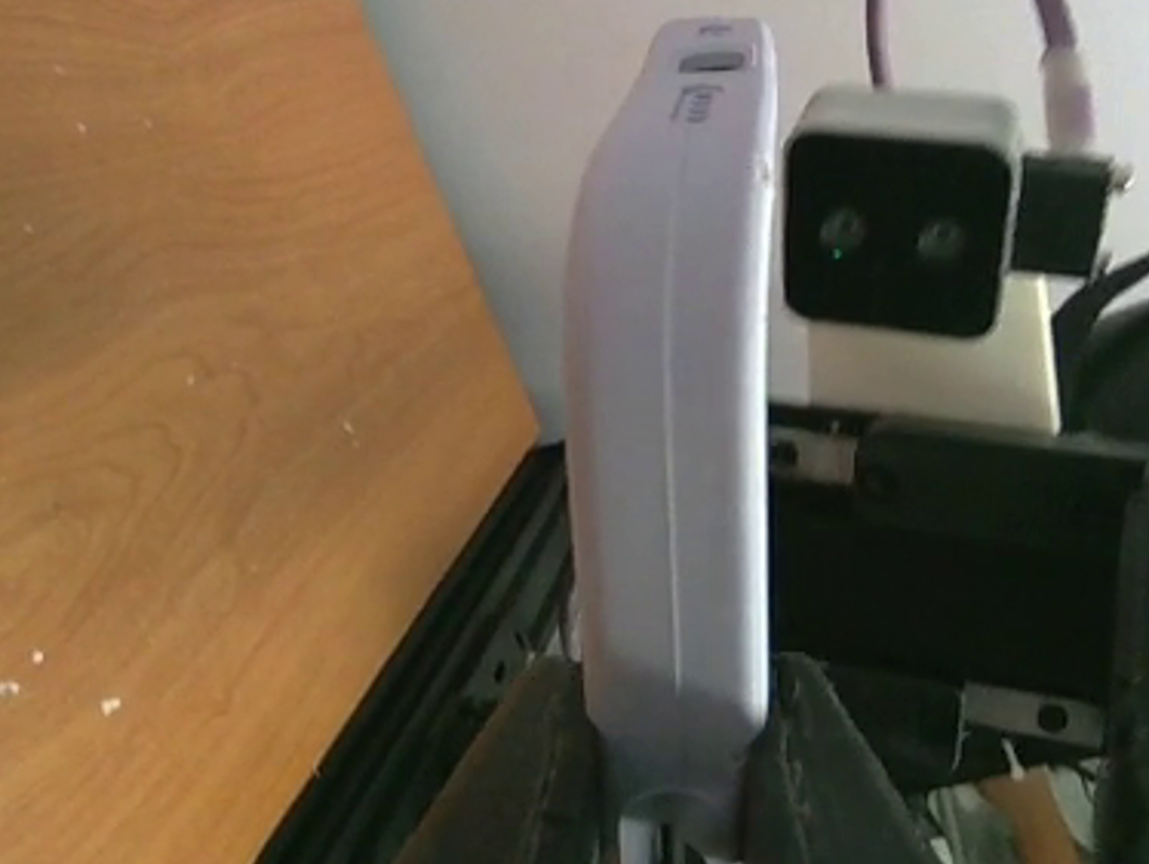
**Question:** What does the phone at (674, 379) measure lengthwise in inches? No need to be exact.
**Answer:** I make the phone at (674, 379) about 2 in.

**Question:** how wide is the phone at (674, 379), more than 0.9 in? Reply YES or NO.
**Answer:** NO

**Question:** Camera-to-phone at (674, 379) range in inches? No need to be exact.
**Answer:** About 3 in.

